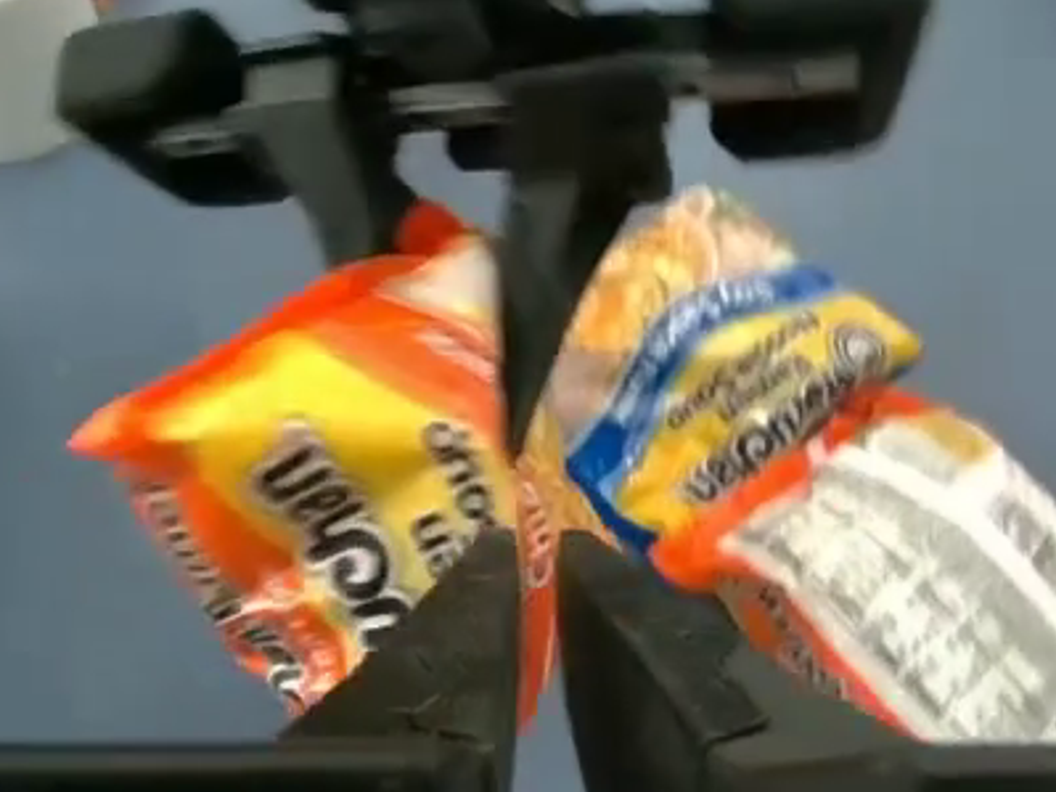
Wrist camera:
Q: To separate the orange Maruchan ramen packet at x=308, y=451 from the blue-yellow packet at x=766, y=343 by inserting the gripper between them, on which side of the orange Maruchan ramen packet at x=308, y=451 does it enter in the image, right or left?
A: right
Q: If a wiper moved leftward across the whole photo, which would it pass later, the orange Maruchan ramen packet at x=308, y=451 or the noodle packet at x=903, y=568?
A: the orange Maruchan ramen packet
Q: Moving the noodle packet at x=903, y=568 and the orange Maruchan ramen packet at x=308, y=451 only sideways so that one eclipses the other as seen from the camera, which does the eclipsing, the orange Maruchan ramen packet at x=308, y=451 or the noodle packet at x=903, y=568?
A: the orange Maruchan ramen packet
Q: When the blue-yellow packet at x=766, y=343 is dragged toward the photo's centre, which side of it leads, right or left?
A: left
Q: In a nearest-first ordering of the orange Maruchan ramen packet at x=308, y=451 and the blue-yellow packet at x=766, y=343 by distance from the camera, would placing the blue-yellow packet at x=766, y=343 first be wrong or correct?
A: wrong
